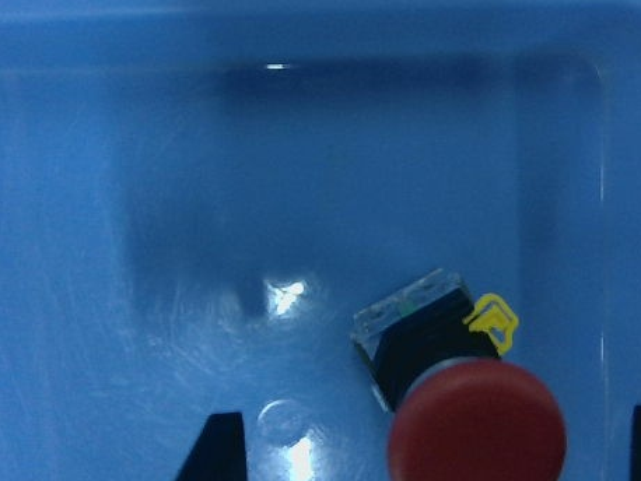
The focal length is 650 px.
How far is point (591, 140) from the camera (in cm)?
20.4
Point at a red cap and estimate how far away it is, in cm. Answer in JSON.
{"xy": [477, 441], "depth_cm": 12.4}
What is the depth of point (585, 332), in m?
0.215
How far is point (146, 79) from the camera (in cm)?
18.4
